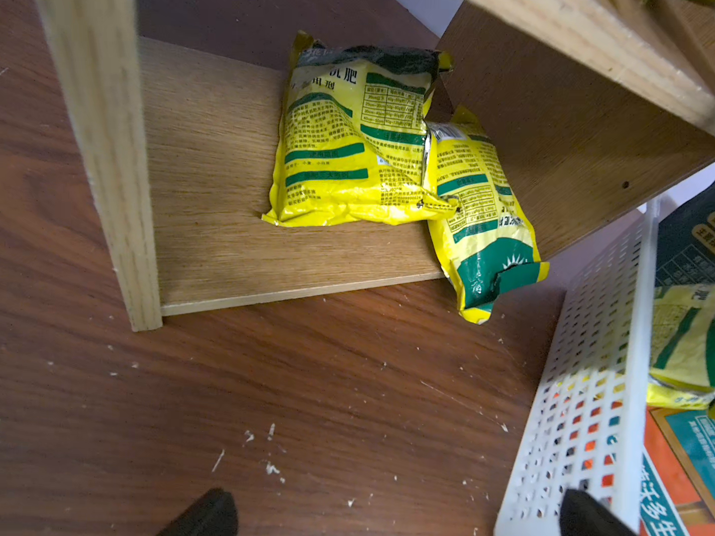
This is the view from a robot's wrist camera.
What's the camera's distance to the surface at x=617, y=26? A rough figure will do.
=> Roughly 9 centimeters from the viewpoint.
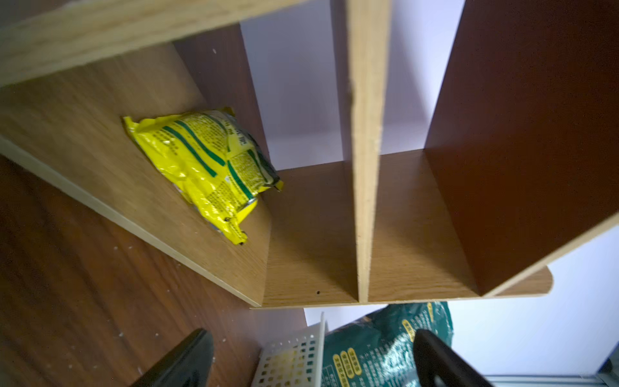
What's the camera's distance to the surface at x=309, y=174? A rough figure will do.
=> Roughly 44 centimeters from the viewpoint.
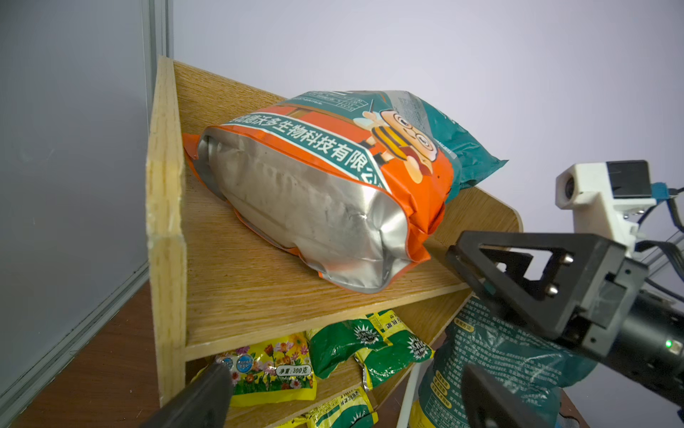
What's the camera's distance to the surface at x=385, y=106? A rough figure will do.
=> Roughly 20 centimeters from the viewpoint.
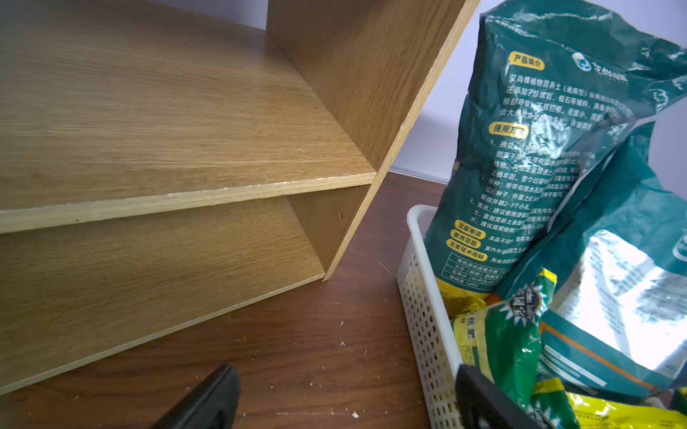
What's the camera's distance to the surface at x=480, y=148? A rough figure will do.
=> Roughly 22 centimeters from the viewpoint.
